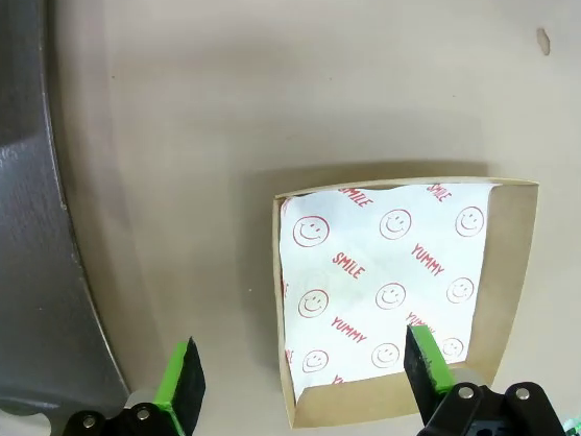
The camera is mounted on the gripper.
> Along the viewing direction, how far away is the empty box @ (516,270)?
0.184 metres or so.
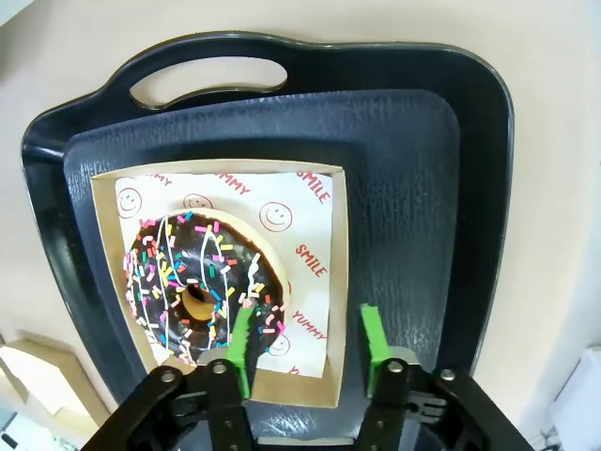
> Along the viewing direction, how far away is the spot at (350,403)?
0.237 metres or so.
